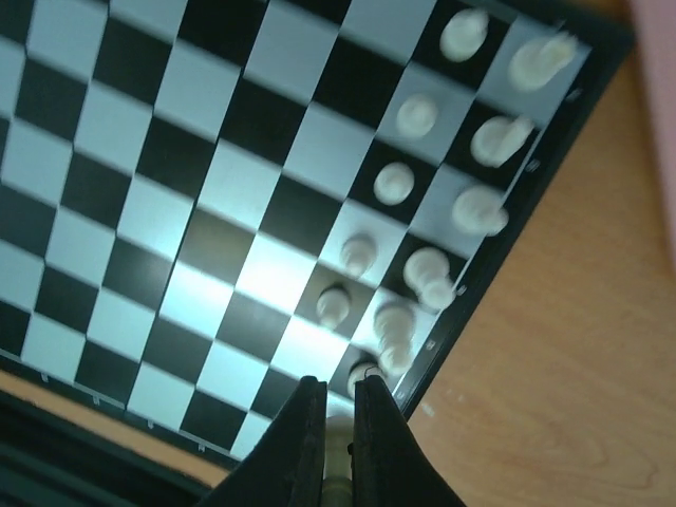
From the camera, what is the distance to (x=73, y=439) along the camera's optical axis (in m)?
0.265

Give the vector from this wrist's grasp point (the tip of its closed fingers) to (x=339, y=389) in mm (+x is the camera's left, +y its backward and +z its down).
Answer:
(1, -118, 37)

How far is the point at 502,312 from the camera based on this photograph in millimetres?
213

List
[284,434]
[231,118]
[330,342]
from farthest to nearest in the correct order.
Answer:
[330,342]
[231,118]
[284,434]

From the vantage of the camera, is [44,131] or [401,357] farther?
[44,131]

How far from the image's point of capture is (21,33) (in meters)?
0.183

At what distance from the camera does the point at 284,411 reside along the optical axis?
0.241 feet

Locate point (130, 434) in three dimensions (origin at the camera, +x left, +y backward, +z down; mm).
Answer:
(129, -253, 112)

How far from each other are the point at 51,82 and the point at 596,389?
1.017 ft

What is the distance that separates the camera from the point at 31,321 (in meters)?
0.222

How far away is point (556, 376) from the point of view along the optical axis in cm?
21.9

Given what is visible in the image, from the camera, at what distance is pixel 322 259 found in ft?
0.644

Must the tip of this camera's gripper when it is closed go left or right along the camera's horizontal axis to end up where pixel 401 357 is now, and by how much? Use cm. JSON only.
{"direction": "right", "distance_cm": 2.4}

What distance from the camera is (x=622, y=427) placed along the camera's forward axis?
22.3cm

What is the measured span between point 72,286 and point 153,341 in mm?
51

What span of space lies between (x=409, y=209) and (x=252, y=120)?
0.080 metres

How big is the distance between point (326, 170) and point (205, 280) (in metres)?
0.081

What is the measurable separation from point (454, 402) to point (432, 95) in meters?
0.161

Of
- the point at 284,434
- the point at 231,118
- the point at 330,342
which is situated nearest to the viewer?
the point at 284,434

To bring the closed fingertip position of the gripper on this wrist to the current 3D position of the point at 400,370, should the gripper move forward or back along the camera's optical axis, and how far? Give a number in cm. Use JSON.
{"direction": "forward", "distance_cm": 6.7}

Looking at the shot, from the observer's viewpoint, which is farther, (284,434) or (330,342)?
(330,342)

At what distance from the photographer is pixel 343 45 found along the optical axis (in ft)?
0.565

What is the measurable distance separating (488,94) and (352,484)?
0.513 feet

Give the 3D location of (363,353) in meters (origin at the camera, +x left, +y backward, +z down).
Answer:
(-0.013, -0.207, 0.050)

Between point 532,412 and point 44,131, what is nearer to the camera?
point 44,131

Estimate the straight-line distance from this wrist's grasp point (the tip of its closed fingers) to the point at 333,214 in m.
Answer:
0.108

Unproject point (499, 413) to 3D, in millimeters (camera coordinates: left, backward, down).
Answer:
(-89, -228, 89)
